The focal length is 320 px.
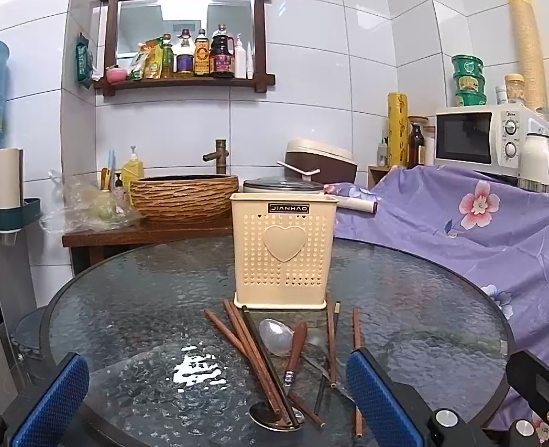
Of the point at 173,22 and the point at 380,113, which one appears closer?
the point at 173,22

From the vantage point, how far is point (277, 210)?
16.40 inches

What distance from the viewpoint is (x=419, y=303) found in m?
0.48

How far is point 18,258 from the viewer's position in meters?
0.78

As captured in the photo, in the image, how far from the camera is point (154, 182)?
94.0cm

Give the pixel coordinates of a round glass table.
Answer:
[125,317]

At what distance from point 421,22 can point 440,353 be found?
1568 mm

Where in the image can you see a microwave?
(486, 138)

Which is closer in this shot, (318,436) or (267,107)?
(318,436)

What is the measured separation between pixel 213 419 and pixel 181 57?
1.32 m

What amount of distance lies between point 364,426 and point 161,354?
0.23 m

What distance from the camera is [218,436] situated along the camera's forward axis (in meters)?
0.21

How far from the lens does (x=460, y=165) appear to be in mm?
1085

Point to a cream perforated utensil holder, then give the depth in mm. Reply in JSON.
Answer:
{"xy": [282, 253], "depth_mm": 429}

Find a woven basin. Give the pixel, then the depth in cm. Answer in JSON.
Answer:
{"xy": [185, 199], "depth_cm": 95.8}

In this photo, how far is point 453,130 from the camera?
110.5 cm

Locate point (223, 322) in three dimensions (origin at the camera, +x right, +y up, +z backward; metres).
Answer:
(-0.064, -0.128, -0.399)

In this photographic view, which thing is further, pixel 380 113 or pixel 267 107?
pixel 380 113

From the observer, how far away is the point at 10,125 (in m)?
0.77

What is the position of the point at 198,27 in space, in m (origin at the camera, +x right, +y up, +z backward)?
(-0.300, 0.910, -1.253)

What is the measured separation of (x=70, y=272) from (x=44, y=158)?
401 millimetres
